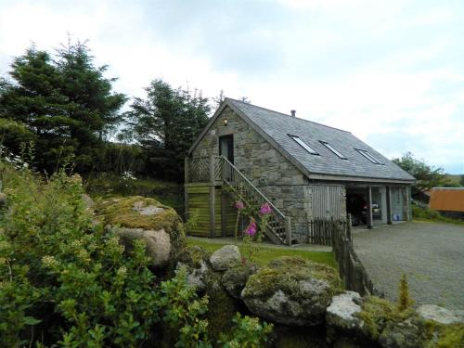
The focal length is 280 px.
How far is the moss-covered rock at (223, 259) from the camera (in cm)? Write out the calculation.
Opposite edges: (211, 265), (239, 250)
Real size: about 35.6 cm
Size in the image = sqrt((239 - 211)^2 + (265 - 250)^2) = 32 px
Depth = focal length * real size / size in the image = 280 * 35.6 / 32 = 311.5 cm
